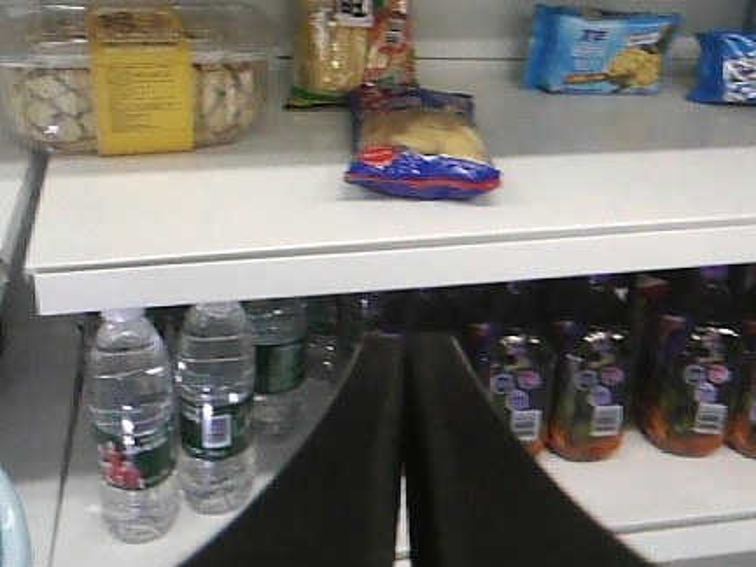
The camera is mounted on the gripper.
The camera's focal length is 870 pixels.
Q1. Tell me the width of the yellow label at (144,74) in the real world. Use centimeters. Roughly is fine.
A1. Approximately 7 centimeters.

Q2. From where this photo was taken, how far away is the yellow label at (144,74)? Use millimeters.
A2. It's about 652 millimeters away.

